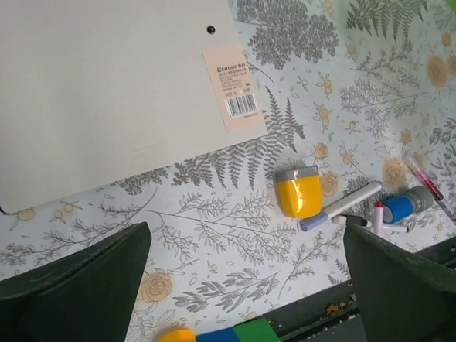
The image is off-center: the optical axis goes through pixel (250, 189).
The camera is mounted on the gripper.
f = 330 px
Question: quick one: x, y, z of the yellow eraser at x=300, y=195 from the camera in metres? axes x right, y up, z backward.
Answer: 0.051, -0.006, -0.341

